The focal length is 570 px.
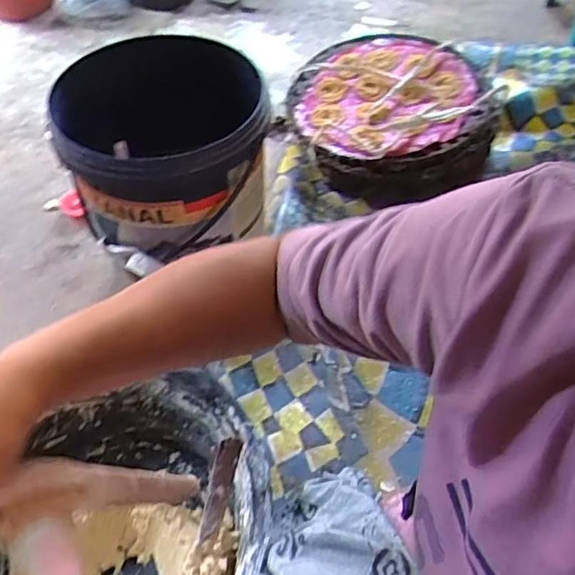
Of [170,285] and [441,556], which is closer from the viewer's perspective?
[441,556]

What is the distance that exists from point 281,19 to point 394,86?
0.582 metres

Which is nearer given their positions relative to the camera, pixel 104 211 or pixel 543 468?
pixel 543 468

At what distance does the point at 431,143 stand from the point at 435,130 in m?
0.030

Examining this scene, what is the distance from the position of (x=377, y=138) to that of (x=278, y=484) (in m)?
0.679

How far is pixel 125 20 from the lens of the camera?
161.9 centimetres

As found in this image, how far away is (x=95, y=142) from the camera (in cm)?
96.8

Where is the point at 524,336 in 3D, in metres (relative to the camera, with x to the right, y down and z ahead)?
(0.101, 0.021, 0.244)

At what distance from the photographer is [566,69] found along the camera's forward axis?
130.9cm

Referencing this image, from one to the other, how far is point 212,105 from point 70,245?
424mm

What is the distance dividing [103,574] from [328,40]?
1.363 m

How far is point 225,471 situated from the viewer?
2.041ft

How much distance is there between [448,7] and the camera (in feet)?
5.471

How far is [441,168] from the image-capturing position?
110.6 centimetres

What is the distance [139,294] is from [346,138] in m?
0.869

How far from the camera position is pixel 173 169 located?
2.358 ft

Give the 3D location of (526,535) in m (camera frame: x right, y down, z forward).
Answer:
(0.118, 0.122, 0.282)

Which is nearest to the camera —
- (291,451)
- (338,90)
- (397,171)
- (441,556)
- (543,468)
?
(543,468)

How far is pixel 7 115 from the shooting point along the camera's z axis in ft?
4.613

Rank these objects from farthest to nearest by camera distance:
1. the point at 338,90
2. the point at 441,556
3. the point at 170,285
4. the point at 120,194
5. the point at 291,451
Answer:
1. the point at 338,90
2. the point at 291,451
3. the point at 120,194
4. the point at 170,285
5. the point at 441,556

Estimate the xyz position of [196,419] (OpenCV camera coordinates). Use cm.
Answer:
(-12.3, 17.8, 77.3)

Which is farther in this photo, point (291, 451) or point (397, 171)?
point (397, 171)

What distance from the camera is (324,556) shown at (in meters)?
0.509
